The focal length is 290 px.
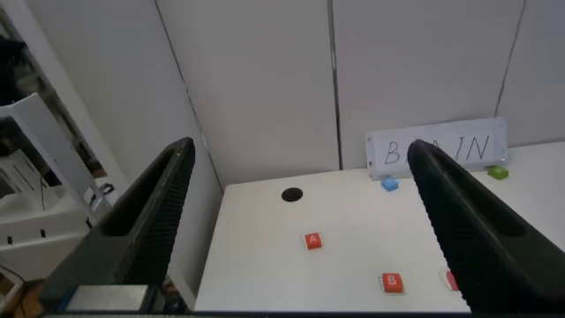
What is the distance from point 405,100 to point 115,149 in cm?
65.2

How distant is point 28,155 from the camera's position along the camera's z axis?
4.309ft

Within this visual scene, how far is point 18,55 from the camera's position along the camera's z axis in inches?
38.62

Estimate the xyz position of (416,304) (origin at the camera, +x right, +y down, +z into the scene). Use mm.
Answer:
(239, 251, 486)

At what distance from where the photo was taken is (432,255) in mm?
558

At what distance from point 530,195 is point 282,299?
60.2cm

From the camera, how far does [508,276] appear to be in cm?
6.9

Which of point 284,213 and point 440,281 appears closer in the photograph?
point 440,281

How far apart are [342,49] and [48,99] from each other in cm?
244.5

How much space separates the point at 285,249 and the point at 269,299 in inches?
4.58

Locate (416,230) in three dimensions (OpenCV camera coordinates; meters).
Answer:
(0.300, 0.157, 0.612)

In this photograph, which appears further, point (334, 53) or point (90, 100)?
point (334, 53)

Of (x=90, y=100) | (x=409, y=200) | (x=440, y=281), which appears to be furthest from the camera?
(x=409, y=200)

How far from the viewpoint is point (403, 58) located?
2.173 feet

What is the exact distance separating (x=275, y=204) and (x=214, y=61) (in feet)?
1.282

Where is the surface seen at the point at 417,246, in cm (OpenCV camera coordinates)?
(28.7, 18.0, 58.0)

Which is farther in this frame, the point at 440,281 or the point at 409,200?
the point at 409,200

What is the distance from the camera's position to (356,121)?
2.460ft

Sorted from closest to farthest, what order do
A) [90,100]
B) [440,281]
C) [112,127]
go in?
[90,100] < [112,127] < [440,281]

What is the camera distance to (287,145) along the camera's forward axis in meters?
0.798

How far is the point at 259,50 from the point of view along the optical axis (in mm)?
661

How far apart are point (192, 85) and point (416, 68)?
546 mm

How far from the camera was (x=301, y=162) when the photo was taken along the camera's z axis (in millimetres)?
826
